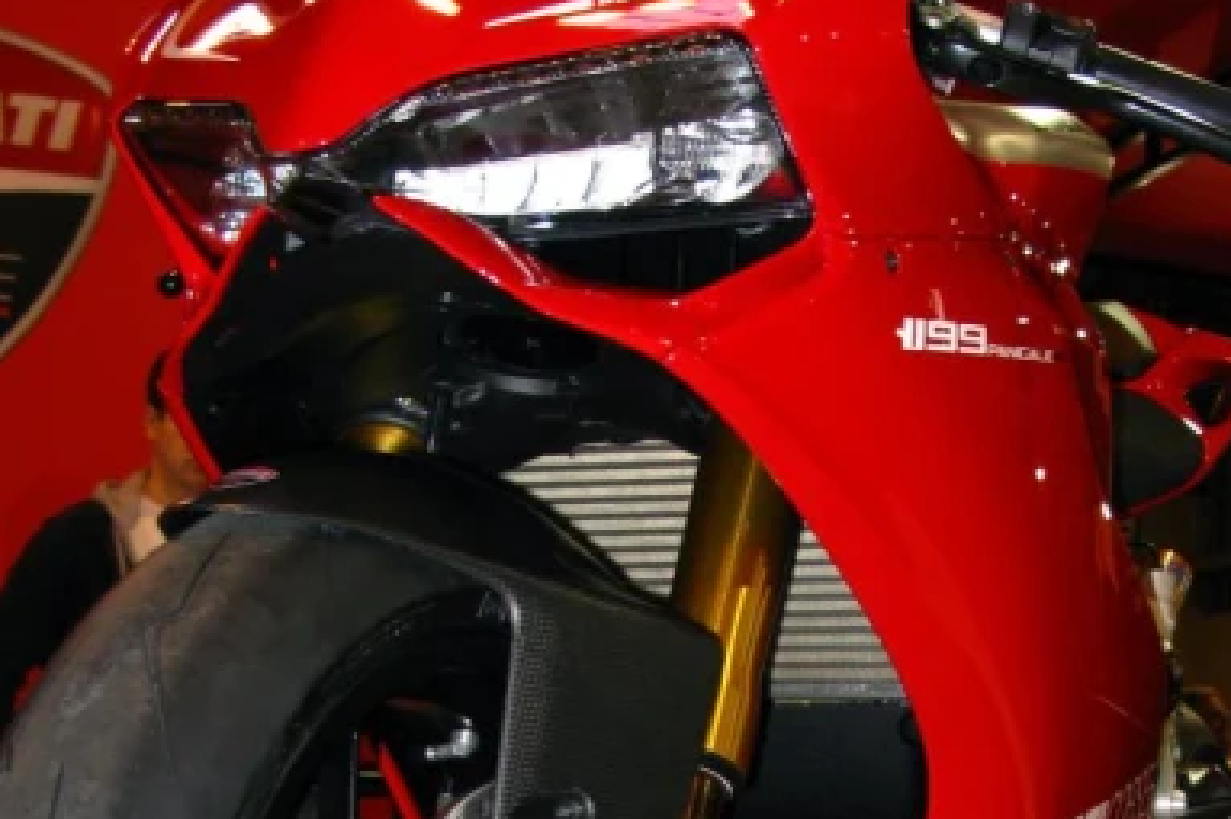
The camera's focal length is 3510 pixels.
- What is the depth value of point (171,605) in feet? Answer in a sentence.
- The depth of point (171,605) is 5ft.
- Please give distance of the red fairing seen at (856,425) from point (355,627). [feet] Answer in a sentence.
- The vector from the red fairing seen at (856,425) to point (355,627) has a length of 1ft.
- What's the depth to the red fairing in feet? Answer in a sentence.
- From where the picture was taken, the red fairing is about 6ft away.
